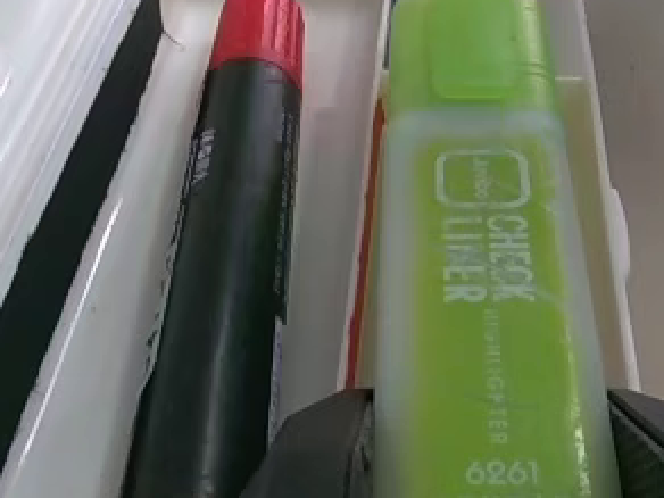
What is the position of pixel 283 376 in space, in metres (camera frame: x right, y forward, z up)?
(-0.007, 0.129, -0.018)

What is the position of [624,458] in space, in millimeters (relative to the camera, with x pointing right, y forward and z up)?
(27, 81, -20)

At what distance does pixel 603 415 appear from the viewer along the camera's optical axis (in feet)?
0.279

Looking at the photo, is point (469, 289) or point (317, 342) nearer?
point (469, 289)

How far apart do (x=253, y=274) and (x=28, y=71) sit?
0.053 m

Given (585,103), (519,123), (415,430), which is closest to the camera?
(415,430)

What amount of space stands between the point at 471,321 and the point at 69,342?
0.228 ft

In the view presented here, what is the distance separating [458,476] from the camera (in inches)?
3.17

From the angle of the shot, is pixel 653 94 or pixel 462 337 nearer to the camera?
pixel 462 337

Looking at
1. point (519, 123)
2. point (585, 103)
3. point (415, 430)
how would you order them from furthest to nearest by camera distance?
point (585, 103), point (519, 123), point (415, 430)

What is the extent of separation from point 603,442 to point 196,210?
0.252ft

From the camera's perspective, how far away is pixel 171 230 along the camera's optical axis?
0.153m

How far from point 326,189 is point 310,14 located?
0.051 m

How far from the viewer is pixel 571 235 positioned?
0.339ft

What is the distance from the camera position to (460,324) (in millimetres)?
93

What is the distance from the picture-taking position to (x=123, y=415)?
12.8 cm

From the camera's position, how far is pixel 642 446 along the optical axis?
3.03 inches

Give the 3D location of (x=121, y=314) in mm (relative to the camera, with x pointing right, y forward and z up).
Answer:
(-32, 140, -10)

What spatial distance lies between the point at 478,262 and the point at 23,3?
0.097 m

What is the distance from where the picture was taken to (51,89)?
0.499ft

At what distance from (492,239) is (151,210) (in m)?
0.074

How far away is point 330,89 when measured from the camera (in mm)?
174

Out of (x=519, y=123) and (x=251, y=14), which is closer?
(x=519, y=123)
